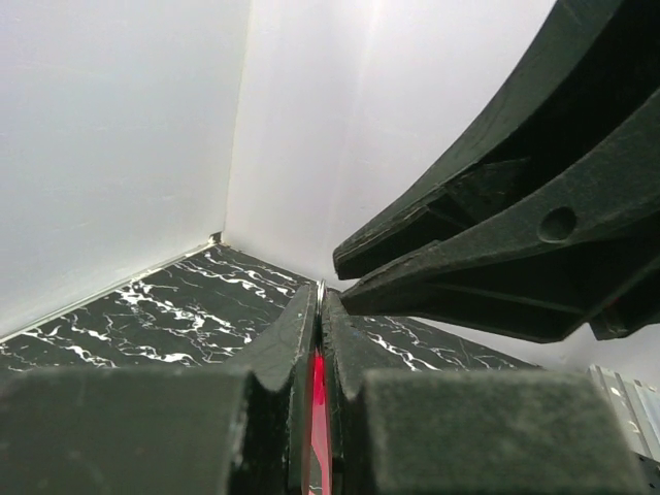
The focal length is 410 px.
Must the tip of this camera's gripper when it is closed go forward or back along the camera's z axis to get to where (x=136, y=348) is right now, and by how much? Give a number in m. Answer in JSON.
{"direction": "forward", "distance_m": 0.367}

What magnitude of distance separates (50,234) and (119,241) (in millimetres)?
118

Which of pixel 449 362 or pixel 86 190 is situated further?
pixel 449 362

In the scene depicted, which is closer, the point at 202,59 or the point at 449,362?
the point at 449,362

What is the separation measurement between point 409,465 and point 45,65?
59.6 centimetres

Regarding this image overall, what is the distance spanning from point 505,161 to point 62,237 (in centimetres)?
59.8

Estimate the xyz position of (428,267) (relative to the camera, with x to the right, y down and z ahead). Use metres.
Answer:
(0.033, 0.005, 0.124)

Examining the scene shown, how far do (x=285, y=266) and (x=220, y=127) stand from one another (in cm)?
30.1

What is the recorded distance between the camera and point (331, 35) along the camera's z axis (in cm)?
67.7

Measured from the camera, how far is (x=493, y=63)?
23.20 inches

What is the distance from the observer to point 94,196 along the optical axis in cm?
58.2

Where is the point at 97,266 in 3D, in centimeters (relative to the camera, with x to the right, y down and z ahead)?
(-34.8, 2.5, 62.1)

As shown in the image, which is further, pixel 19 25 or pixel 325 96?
pixel 325 96

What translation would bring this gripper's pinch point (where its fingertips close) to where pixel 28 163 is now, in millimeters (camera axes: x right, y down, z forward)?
(-355, -124, 336)

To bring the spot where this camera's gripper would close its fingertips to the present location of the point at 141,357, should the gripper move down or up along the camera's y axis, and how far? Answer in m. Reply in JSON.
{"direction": "down", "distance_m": 0.115}

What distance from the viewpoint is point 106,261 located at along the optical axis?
0.636 metres

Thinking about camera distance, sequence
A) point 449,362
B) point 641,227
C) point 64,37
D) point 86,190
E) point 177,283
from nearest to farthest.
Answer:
point 641,227, point 64,37, point 86,190, point 449,362, point 177,283

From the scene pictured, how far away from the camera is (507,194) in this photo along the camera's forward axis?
0.135m

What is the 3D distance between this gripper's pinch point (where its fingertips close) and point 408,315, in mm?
34

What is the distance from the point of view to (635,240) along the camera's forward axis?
0.334 feet

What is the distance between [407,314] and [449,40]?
1.930ft

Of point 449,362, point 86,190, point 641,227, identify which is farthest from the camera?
point 449,362

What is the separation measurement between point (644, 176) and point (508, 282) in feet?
0.176

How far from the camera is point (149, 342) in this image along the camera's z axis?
0.529 m

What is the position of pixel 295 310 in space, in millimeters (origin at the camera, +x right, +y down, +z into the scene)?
(-8, 18, 118)

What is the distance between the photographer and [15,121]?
45.8cm

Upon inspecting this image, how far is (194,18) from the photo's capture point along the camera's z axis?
2.083ft
